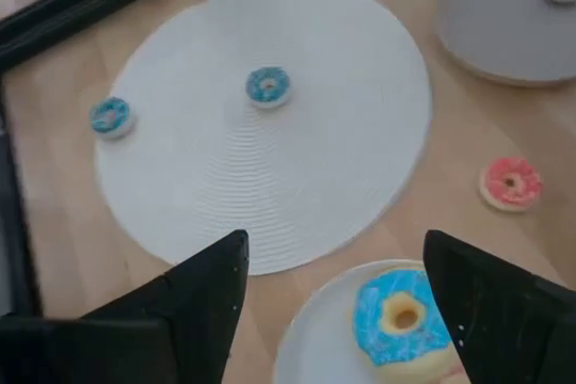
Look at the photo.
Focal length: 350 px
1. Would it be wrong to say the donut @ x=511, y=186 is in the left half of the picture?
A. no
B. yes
B
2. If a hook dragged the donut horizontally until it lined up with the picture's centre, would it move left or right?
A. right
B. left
B
